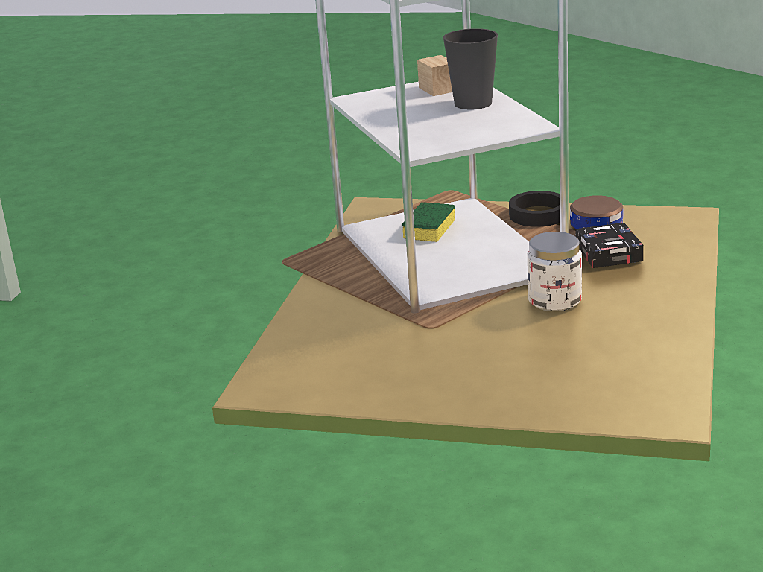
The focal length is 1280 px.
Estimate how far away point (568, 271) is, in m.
1.798
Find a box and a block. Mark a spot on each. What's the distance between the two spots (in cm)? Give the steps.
Box: at (609, 245), depth ≈ 194.1 cm
Block: at (434, 75), depth ≈ 199.1 cm
Offset in the image plane ≈ 37.5 cm
Depth offset = 199.1 - 194.1 = 5.0 cm
Straight-line distance = √(offset in the image plane² + depth offset²) = √(37.5² + 5.0²) = 37.8 cm
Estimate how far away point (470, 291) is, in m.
1.881
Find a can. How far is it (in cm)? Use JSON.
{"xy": [595, 211], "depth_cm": 204.2}
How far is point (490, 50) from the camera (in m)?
1.893
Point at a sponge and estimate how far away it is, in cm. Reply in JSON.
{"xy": [431, 220], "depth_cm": 205.4}
